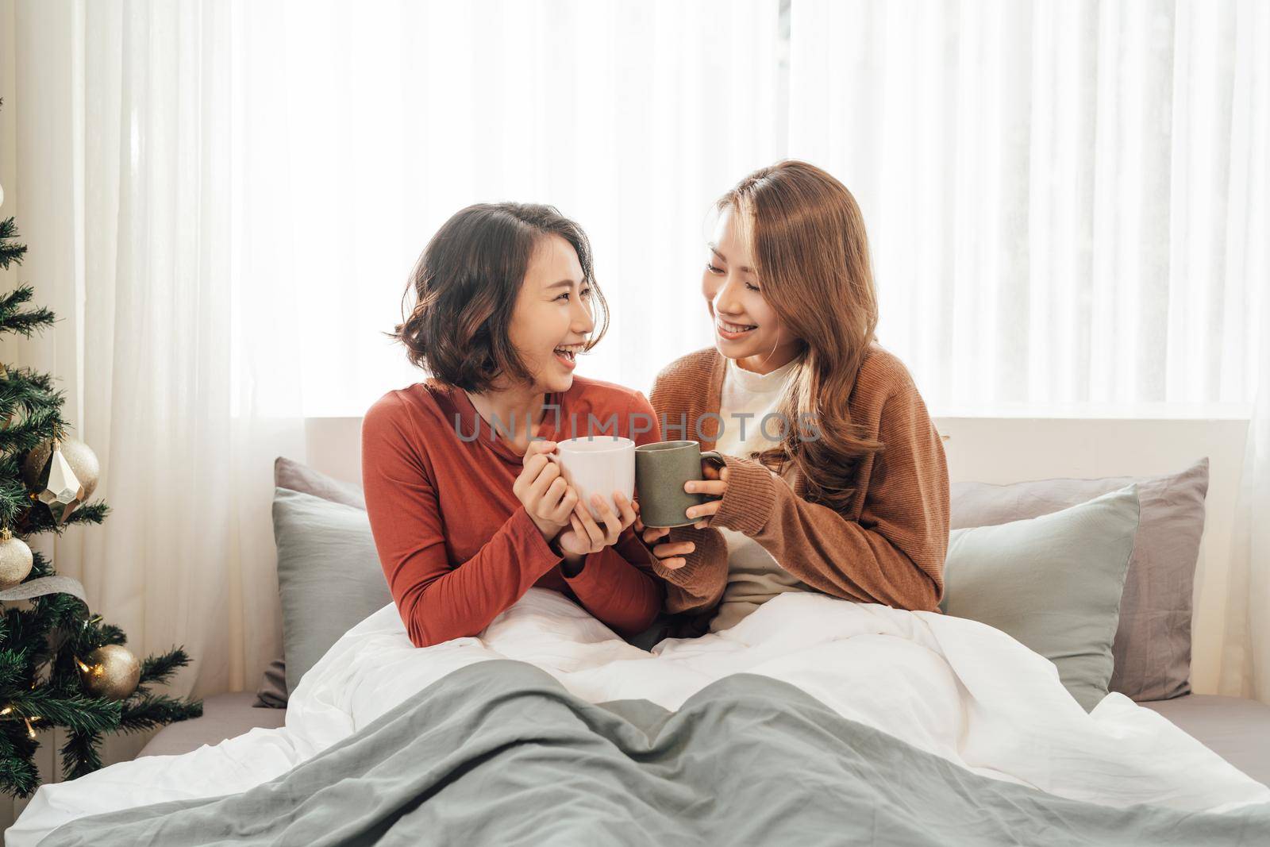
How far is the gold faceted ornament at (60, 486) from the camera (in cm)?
166.6
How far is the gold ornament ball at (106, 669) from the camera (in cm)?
173.7
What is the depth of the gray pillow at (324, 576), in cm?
181.9
